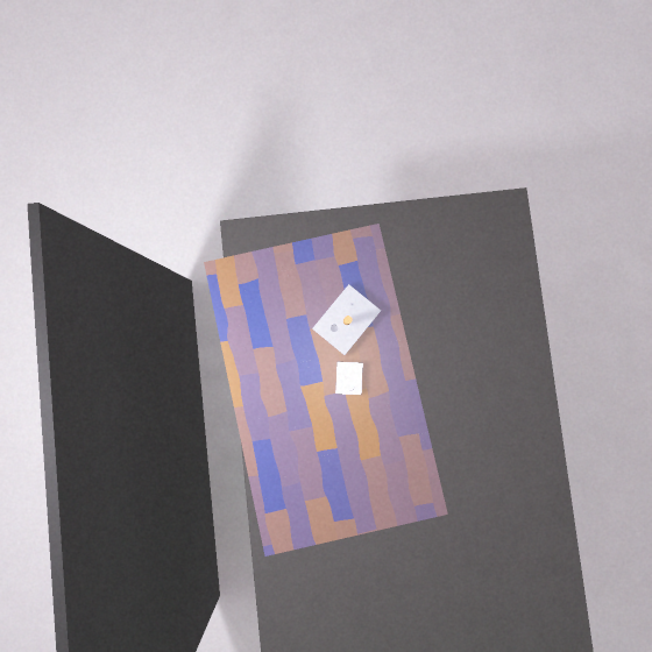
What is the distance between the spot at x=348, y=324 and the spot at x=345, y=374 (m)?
0.106 meters.
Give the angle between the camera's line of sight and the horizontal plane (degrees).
87°.
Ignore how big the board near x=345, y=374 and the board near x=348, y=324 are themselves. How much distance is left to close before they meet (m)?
0.014 meters.
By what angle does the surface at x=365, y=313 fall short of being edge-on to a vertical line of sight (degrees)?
90°.
